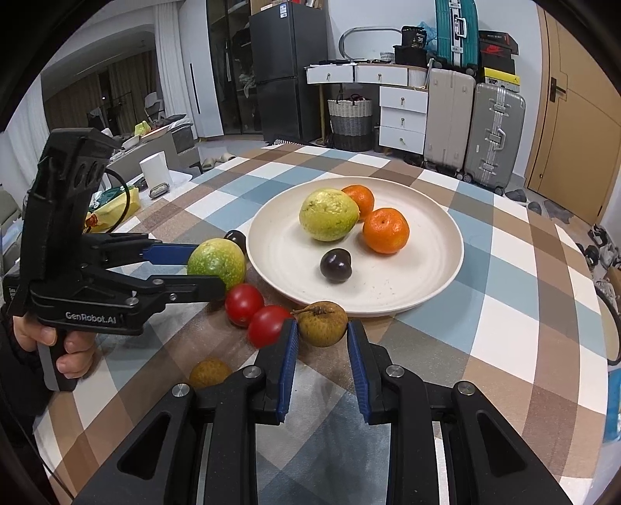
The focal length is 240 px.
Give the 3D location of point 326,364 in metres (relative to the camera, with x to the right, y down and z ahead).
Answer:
(0.003, 0.066, 0.155)

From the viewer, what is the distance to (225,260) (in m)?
0.17

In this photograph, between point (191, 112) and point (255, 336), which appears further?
point (191, 112)

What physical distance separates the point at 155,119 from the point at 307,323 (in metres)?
4.72

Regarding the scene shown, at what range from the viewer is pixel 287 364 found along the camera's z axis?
8.7cm

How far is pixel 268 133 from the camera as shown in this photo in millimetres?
2177

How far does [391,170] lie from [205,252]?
34.4cm

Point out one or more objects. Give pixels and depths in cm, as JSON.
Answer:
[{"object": "cream plate", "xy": [427, 280], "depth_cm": 19.7}, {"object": "small brown fruit", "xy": [322, 323], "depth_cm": 12.1}, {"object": "large green guava", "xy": [216, 263], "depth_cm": 16.3}]

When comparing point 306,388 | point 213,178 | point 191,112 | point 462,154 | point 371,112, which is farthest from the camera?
point 191,112

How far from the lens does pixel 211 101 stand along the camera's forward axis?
2.38 m

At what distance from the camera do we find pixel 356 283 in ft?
0.66

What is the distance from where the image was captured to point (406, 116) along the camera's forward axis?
4.738 feet

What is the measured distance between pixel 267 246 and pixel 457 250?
0.594ft

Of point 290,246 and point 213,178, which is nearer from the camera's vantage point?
point 290,246

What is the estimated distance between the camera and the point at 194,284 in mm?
146

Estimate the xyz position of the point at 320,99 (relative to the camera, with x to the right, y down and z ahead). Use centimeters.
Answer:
(-1.0, -151.3, 175.2)

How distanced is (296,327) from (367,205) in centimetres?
17.0

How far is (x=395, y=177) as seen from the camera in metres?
0.36
